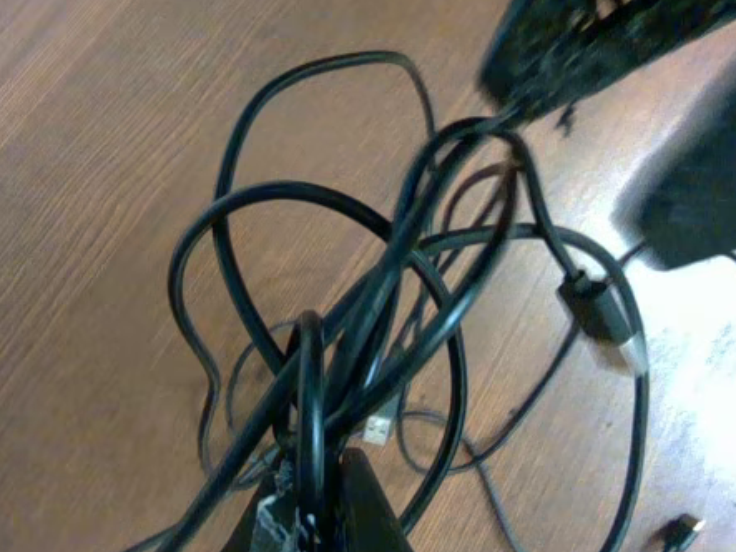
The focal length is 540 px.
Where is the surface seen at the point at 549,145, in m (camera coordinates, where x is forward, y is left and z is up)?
(0.372, -0.121, 0.087)

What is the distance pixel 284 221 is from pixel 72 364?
0.15m

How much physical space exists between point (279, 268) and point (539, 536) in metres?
0.21

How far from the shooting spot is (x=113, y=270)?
321 millimetres

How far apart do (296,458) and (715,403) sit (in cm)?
33.3

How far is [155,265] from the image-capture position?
1.063ft

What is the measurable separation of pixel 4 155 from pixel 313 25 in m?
0.23

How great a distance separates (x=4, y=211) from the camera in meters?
0.33

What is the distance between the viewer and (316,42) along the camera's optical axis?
381 mm

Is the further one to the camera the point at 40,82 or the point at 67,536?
the point at 40,82

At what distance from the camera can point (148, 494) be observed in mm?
285

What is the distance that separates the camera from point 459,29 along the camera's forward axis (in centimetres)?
39.4

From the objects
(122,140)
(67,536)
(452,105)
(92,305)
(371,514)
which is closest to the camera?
(371,514)

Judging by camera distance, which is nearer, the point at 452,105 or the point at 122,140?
the point at 122,140

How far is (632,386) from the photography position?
1.074ft

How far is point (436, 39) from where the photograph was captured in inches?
15.37

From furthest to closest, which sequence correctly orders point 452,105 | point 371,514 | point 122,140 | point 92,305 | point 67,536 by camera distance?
point 452,105 > point 122,140 > point 92,305 > point 67,536 > point 371,514

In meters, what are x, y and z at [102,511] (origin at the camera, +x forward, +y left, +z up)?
(0.281, 0.145, -0.128)

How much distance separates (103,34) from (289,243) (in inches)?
8.15

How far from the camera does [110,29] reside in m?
0.37

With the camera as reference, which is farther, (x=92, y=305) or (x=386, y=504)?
(x=92, y=305)

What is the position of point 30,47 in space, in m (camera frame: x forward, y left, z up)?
(0.362, 0.236, 0.160)

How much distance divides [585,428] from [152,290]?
0.881 ft
